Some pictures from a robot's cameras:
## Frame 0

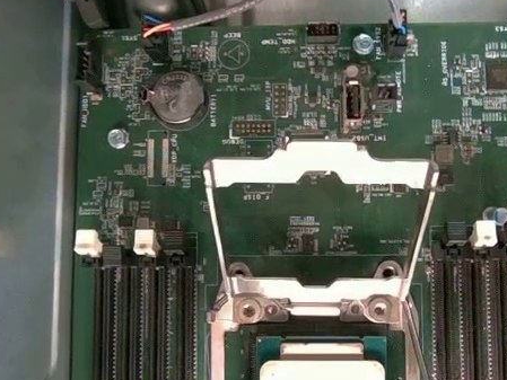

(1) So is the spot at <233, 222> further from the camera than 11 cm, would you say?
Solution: yes
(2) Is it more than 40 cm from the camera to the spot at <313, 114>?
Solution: no
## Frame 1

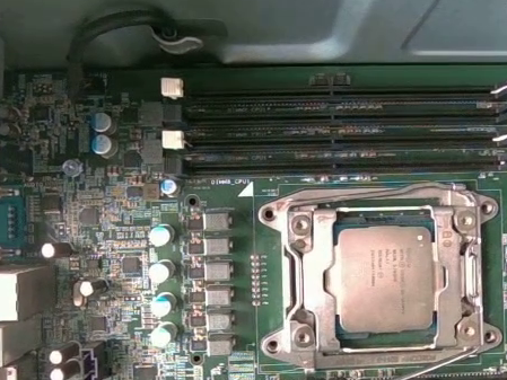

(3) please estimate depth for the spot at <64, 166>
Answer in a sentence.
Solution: The distance between the camera and the spot at <64, 166> comes out to 19.3 cm.
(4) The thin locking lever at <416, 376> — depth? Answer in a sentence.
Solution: The camera is separated from the thin locking lever at <416, 376> by 18.0 cm.
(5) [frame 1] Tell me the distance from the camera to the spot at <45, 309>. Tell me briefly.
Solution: The depth of the spot at <45, 309> is 18.4 cm.
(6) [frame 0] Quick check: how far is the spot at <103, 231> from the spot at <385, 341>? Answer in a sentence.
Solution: The vector from the spot at <103, 231> to the spot at <385, 341> has a length of 11.2 cm.
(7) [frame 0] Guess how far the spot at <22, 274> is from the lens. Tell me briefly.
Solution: The spot at <22, 274> sits 14.9 cm from the camera.
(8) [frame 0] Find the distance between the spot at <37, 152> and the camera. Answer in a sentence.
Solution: The distance between the camera and the spot at <37, 152> comes out to 16.1 cm.
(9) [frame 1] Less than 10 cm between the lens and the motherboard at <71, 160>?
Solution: no
